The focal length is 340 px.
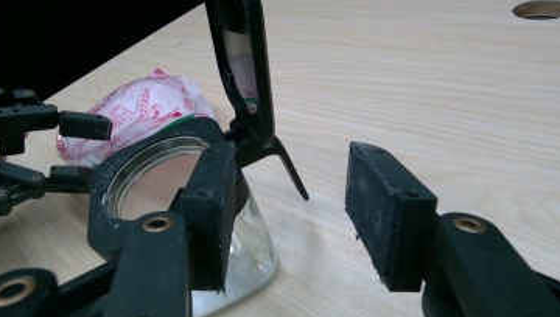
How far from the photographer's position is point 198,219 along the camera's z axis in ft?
0.245

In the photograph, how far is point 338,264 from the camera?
199 mm

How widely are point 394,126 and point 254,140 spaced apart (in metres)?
0.152

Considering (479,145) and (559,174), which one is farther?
(479,145)

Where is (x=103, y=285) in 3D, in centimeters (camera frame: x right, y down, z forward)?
(-3.5, 2.5, 6.6)

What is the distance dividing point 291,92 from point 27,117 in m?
0.230

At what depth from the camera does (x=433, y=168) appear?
0.769ft

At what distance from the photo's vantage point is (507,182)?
214 millimetres

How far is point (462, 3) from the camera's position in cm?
40.1

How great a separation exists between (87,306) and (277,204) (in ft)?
0.595

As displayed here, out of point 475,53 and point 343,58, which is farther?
point 343,58

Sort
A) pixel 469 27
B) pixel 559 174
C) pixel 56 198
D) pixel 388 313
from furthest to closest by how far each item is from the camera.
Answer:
pixel 469 27, pixel 56 198, pixel 559 174, pixel 388 313

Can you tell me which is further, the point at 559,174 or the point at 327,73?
the point at 327,73

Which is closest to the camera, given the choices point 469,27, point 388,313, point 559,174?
point 388,313

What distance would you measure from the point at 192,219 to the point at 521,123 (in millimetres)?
259

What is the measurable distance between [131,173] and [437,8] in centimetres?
39.8

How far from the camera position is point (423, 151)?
248mm

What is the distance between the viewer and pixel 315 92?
335 mm

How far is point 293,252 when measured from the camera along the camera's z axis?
0.695ft

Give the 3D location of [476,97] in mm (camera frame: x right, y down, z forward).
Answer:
(157, -49, 277)

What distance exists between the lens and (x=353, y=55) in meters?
0.371

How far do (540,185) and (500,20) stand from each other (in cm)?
22.6

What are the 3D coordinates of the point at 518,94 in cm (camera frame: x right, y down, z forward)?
(18.5, -5.0, 26.9)
